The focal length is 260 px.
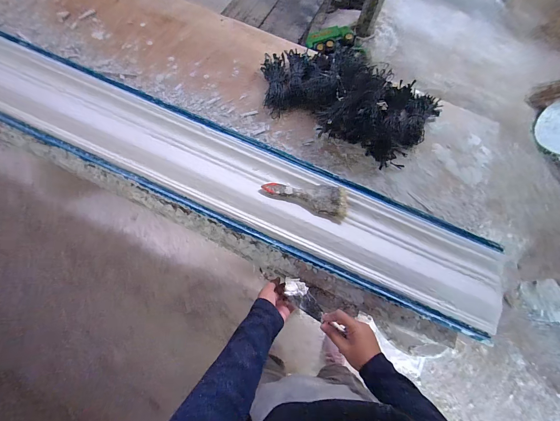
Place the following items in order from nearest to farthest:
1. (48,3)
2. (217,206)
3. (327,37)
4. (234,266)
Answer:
(217,206) < (48,3) < (234,266) < (327,37)

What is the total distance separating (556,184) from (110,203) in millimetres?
2538

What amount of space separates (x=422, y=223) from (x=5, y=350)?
6.241 feet

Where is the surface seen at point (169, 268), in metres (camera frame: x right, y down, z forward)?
(-0.560, 0.296, 1.308)

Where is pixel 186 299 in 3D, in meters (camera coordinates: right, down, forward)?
(-0.447, 0.427, 1.237)

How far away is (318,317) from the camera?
1.642 feet

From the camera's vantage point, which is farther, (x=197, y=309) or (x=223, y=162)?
(x=197, y=309)

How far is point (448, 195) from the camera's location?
2.058ft

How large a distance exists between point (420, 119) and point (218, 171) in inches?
19.92

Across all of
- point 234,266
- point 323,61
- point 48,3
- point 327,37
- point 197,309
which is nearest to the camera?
point 323,61

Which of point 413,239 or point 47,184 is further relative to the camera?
point 47,184

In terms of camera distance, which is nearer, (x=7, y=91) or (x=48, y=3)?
(x=7, y=91)

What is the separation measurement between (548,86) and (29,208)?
10.623ft

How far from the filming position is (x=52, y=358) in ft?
4.136

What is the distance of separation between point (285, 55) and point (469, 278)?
679 mm

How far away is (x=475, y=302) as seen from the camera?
485 millimetres

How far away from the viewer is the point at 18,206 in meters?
1.410

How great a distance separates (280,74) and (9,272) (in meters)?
1.707

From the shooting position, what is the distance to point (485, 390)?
1210 mm

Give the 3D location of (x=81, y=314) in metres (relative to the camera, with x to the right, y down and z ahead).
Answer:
(-0.991, 0.518, 1.289)

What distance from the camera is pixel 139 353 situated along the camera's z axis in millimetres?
1233

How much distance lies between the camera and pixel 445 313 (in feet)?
1.589

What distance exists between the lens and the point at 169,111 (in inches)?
22.73
